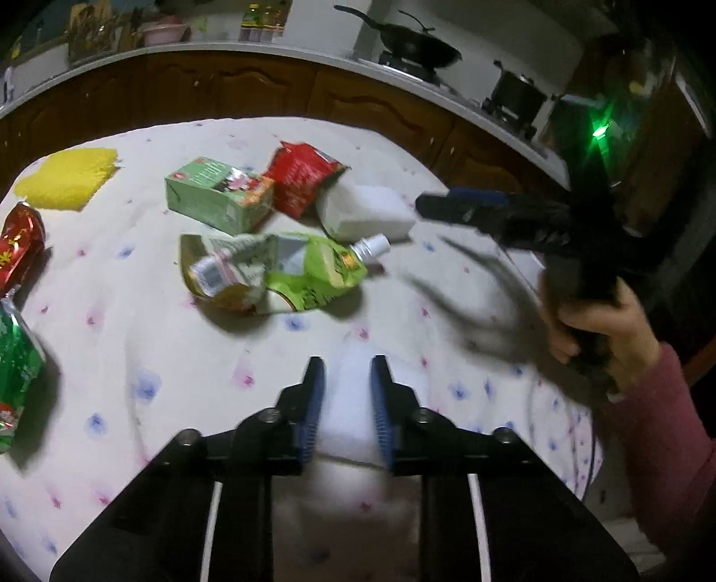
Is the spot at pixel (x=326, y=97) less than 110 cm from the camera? Yes.
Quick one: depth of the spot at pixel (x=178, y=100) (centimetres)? The spot at pixel (x=178, y=100) sits 77.6 cm from the camera.
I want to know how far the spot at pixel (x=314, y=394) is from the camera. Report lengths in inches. Relative to the camera, the spot at pixel (x=314, y=394) sits at a depth of 3.9 in.
